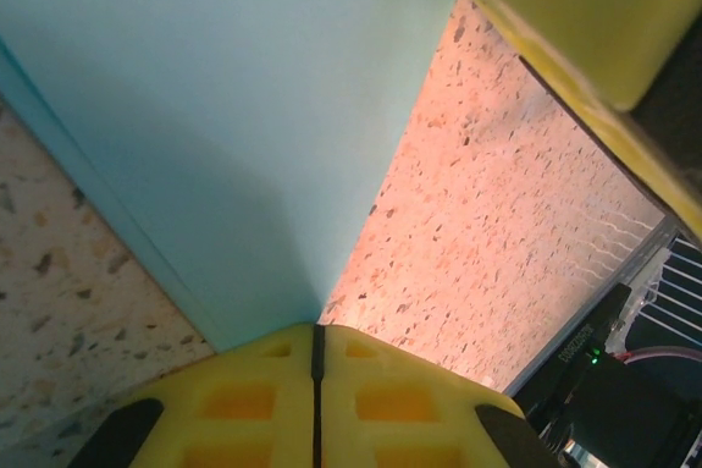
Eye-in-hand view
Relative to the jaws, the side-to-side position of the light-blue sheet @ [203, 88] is 1.4 cm to the left.
